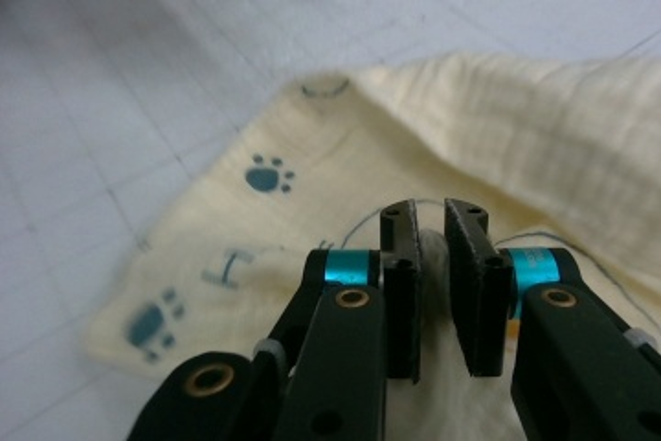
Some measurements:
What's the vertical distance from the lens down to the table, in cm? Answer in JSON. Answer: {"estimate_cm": 11.5}
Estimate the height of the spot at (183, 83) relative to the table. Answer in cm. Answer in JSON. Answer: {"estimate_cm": 0.0}
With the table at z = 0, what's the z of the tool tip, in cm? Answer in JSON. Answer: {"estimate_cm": 1.6}
